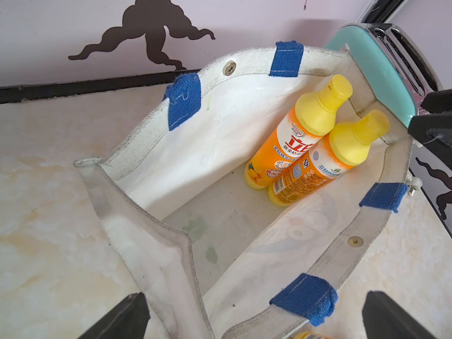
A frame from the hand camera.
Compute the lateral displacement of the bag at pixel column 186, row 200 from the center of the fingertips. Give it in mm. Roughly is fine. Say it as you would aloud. One hundred six millimetres to the left
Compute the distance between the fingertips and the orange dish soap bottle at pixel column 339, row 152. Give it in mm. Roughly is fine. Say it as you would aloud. Two hundred twenty-nine millimetres
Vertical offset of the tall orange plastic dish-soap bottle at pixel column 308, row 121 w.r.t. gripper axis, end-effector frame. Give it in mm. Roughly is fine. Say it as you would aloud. Thirteen millimetres up
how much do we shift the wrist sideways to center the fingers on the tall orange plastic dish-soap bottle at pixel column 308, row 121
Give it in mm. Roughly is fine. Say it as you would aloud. Sixty-six millimetres to the right
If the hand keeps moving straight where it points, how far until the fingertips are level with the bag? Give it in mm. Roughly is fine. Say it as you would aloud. Two hundred fifty-five millimetres
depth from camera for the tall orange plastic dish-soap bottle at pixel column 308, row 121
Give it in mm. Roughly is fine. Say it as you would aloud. Two hundred eighty millimetres
